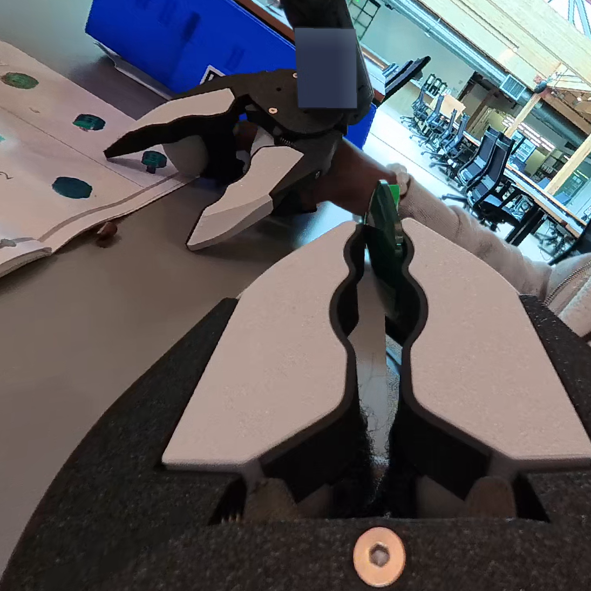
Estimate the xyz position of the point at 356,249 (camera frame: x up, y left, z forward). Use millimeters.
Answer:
(12, -17, 114)

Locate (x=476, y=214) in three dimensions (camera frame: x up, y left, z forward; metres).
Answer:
(0.768, -1.719, 3.831)

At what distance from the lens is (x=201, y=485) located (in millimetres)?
68

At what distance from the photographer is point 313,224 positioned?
0.404m

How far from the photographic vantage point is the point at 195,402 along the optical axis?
0.079 metres

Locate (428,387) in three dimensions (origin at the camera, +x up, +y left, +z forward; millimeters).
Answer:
(-16, -23, 73)

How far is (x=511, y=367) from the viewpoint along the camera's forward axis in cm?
7.3

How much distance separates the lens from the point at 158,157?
0.345 m

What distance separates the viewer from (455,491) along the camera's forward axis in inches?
2.84

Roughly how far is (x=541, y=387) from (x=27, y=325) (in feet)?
0.585

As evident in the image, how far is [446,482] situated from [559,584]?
2.7cm

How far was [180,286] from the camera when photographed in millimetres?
243

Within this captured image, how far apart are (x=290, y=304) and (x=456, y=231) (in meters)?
0.315

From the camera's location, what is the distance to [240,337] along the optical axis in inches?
3.56

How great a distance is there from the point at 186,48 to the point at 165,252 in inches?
10.72

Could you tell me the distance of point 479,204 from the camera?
350.5cm

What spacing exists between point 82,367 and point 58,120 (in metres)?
0.210
